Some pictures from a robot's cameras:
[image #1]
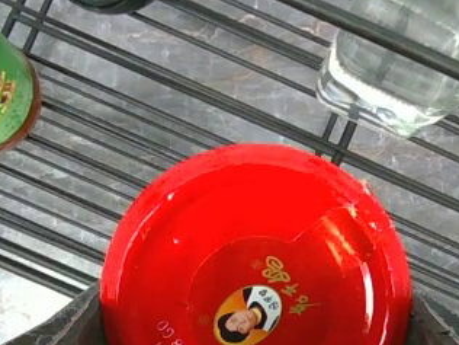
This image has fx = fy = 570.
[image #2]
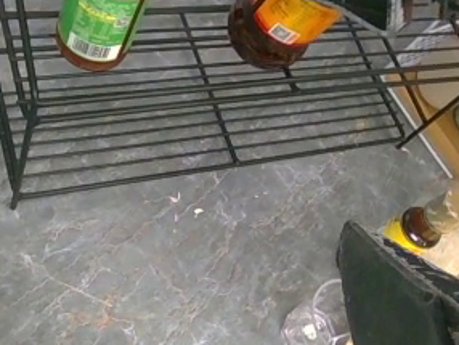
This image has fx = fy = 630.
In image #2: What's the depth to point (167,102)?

About 62.5 cm from the camera.

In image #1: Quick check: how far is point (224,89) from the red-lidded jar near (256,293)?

Close to 31.2 cm.

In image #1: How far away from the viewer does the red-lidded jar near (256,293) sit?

I'd say 11.5 cm.

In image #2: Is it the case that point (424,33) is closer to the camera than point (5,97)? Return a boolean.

False

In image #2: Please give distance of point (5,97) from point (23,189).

approx 9.5 cm

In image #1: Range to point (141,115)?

41.2 cm, roughly.

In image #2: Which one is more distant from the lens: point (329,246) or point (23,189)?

It would be point (329,246).

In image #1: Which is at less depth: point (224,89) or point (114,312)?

The nearer one is point (114,312).

